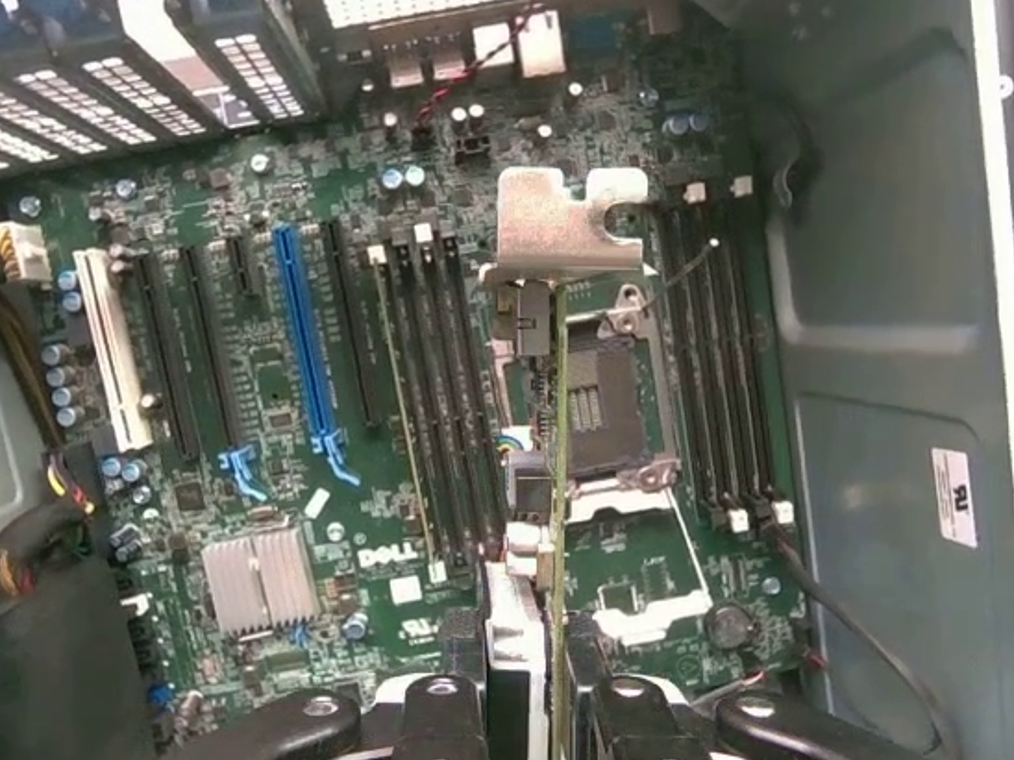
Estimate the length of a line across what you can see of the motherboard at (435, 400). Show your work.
Real span ≈ 30.5 cm
Edge pixels: (98, 473), (770, 329)
Span in the image = √((770 - 98)² + (473 - 329)²) = 687 px
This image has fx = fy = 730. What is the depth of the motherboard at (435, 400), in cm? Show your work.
Distance = focal length × real span / span in the image = 730 × 30.5 / 687 = 32.4 cm
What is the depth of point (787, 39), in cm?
27.4
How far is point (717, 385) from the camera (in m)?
0.328
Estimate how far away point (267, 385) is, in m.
0.322
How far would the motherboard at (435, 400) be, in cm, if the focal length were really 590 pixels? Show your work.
Distance = focal length × real span / span in the image = 590 × 30.5 / 687 = 26.2 cm
